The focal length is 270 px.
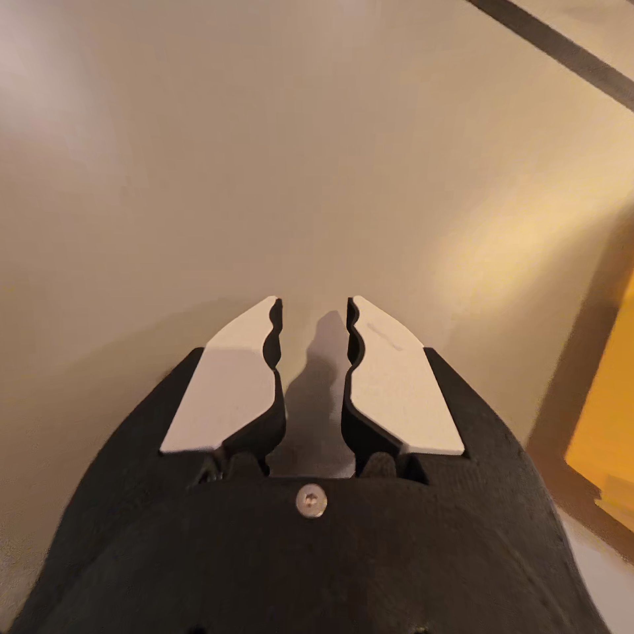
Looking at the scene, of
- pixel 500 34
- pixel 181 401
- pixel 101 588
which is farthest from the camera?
pixel 500 34

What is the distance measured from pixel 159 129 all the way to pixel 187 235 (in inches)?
3.45

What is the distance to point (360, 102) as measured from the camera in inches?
8.72

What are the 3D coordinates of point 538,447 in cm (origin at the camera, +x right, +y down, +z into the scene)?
(13.5, 8.0, 16.2)

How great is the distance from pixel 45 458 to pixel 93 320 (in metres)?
0.070

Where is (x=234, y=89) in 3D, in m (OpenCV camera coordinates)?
(-0.064, -0.178, 0.208)

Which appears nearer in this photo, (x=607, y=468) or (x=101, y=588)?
(x=101, y=588)

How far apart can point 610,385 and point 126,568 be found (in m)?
0.242

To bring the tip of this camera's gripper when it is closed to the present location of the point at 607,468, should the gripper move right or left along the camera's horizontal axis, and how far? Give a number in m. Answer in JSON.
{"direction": "right", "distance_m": 0.151}

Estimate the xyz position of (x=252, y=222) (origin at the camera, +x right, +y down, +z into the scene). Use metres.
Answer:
(-0.043, -0.064, 0.179)

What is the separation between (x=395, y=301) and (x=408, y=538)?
14.5cm

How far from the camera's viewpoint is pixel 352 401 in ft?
0.242

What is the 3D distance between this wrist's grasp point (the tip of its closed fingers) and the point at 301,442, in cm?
7.8

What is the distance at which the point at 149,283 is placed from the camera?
0.158m

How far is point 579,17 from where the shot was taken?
30.1 cm

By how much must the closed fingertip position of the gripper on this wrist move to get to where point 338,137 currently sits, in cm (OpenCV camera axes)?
(1.8, -13.2, 6.4)

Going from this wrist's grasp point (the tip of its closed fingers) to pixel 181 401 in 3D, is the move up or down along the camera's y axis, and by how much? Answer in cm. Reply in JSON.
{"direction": "down", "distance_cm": 3.2}

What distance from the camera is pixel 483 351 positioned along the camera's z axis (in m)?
0.175

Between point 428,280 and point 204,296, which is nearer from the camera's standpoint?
point 204,296

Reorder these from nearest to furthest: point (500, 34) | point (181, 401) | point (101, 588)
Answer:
1. point (101, 588)
2. point (181, 401)
3. point (500, 34)

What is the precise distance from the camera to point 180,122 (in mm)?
192

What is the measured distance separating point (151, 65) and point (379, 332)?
0.877 ft

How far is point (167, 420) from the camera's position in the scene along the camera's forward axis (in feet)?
0.226

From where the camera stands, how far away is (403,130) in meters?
0.219

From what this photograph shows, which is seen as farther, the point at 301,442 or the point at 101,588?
the point at 301,442

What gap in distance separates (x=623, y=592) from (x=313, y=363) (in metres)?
0.211

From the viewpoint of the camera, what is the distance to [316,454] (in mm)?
145
